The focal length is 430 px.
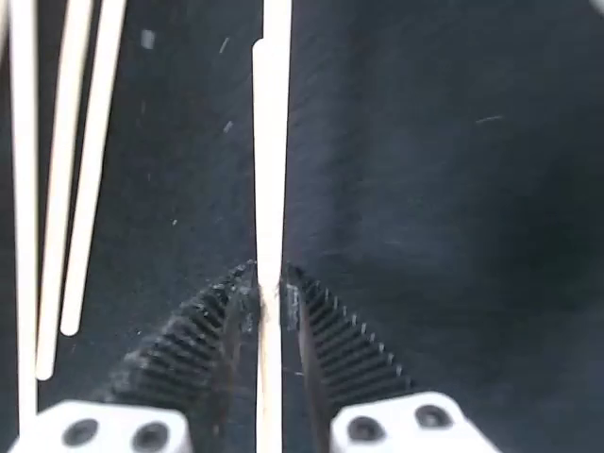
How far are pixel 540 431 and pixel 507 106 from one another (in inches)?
5.43

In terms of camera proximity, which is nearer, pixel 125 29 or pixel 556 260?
pixel 125 29

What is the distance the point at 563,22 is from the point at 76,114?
16.4 cm

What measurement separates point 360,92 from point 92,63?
0.087 m

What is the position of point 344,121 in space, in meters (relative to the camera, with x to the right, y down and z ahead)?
(0.017, -0.034, 0.147)

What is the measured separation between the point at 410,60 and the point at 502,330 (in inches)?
4.31

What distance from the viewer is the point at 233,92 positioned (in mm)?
142

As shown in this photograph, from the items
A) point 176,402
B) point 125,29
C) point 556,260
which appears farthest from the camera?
point 556,260

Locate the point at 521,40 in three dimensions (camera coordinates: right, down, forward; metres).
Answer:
(0.075, -0.060, 0.143)

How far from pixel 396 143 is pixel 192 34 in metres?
0.076

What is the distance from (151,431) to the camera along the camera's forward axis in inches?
2.92

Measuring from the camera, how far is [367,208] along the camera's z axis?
0.155 m

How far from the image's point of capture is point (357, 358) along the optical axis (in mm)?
96

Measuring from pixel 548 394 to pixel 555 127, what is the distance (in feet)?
0.358

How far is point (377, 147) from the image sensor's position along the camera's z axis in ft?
0.490

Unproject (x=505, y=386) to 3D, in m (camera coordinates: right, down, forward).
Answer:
(0.086, 0.068, 0.176)

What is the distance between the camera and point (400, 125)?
14.8 centimetres

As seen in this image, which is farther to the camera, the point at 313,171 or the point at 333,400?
the point at 313,171

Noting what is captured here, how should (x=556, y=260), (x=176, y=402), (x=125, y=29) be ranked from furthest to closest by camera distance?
(x=556, y=260), (x=125, y=29), (x=176, y=402)

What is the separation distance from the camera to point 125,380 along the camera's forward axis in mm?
85

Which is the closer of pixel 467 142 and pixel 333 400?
pixel 333 400

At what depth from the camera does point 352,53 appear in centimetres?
14.1

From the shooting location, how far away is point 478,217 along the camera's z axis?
0.158 meters
